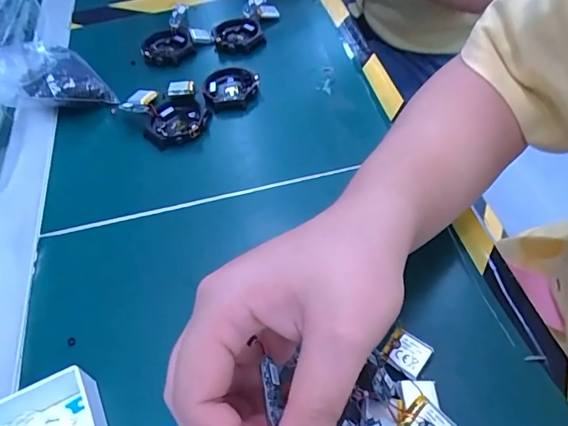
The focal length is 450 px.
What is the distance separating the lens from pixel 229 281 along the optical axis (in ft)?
0.56

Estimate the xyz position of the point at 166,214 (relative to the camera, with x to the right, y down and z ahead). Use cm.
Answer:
(-8.7, 0.1, 33.2)

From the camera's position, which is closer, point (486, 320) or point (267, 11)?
point (486, 320)

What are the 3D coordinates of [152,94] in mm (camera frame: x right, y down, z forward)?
(-117, -105, 399)

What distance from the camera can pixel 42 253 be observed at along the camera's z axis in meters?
0.32

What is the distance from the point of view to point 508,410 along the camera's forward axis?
0.23 meters

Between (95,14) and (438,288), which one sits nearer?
(438,288)

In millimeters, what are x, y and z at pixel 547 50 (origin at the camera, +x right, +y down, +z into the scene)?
(149, -92, 257)

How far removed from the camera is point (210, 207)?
0.34 meters

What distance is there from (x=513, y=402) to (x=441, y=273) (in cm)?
7.5

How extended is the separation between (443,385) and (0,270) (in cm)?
31.3

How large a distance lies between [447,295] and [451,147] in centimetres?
8.6

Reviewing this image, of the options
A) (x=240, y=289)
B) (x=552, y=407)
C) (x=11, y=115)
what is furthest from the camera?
(x=11, y=115)

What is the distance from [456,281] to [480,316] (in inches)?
0.90

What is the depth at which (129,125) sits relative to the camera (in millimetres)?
391

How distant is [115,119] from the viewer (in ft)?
1.30

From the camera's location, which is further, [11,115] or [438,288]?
[11,115]

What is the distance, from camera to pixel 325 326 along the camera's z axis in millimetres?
159

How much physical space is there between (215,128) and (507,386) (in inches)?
11.22

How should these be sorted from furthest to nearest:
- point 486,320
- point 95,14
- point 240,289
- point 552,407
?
1. point 95,14
2. point 486,320
3. point 552,407
4. point 240,289

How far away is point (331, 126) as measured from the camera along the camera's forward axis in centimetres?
38.8

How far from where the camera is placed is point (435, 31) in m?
0.62

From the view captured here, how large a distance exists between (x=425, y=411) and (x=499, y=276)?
102 mm
